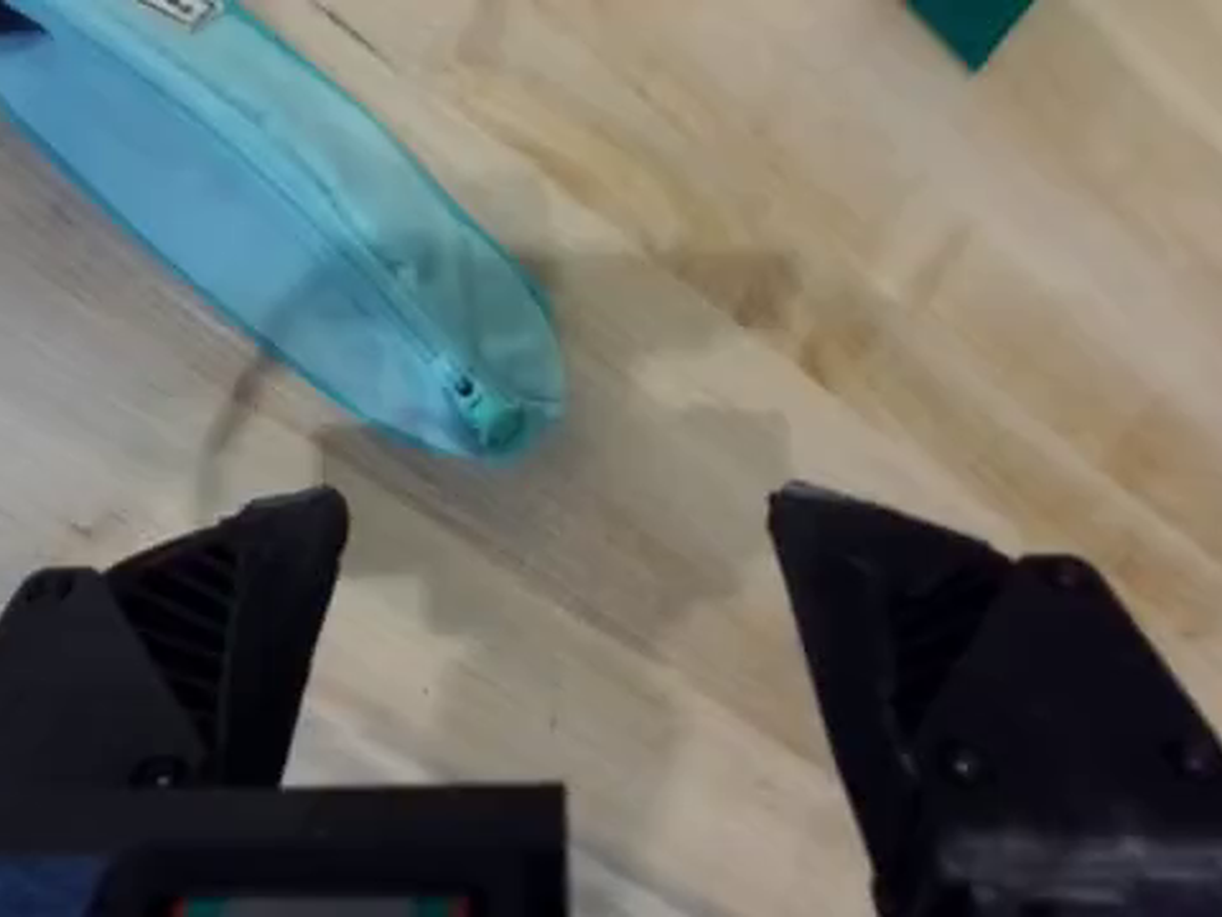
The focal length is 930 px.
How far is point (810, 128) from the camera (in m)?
0.369
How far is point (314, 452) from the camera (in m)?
0.361
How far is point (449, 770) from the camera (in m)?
0.392
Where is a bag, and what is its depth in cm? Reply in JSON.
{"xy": [235, 207], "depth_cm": 27.3}
